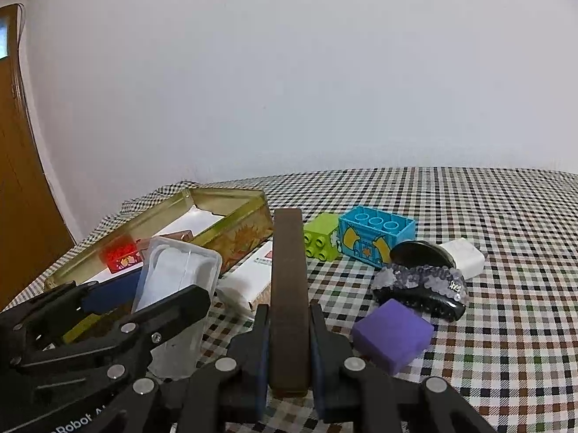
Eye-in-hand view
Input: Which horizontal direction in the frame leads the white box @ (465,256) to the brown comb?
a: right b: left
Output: b
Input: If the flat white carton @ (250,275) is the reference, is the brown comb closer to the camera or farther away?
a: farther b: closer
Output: b
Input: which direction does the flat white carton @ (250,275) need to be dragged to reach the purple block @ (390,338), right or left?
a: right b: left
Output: a
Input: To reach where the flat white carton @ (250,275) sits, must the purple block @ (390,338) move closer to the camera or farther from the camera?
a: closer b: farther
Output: b
